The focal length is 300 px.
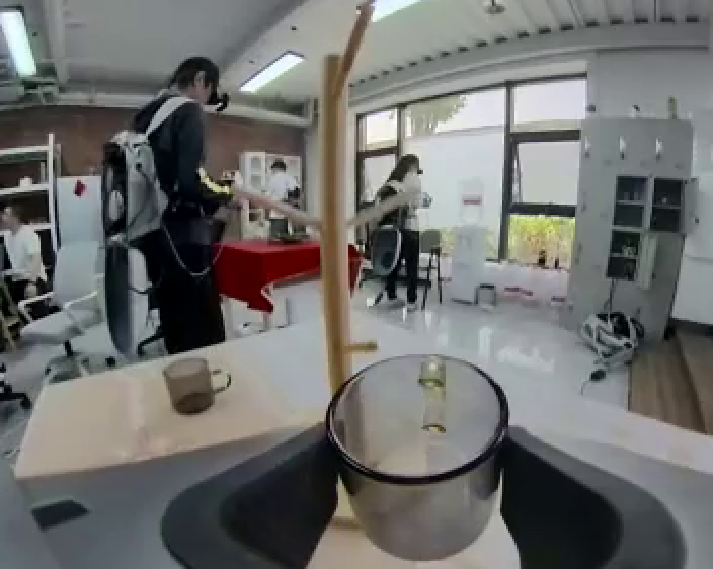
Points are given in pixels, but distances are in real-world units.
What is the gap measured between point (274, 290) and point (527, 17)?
312.6 centimetres

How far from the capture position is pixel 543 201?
2.811 m

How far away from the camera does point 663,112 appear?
1430 millimetres

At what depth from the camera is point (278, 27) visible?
2.322 meters

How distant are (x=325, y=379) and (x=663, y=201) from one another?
104.26 inches

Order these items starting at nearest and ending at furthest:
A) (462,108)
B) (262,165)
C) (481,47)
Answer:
1. (481,47)
2. (462,108)
3. (262,165)

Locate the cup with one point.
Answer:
[420, 460]

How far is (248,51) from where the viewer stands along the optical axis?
276.4 centimetres

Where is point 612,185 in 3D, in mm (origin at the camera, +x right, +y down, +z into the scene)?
(1955, -802, 1800)

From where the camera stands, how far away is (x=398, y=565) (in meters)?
0.163

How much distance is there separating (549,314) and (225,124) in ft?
16.341

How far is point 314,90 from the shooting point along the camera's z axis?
4312 millimetres

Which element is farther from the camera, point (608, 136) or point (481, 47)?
point (481, 47)

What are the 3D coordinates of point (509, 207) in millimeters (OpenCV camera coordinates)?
(1695, -888, 3109)

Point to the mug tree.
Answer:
[333, 217]

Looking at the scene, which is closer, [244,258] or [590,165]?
[244,258]

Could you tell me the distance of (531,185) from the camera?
113.39 inches

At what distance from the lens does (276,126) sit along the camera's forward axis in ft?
15.733

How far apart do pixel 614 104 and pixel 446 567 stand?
332.1 cm
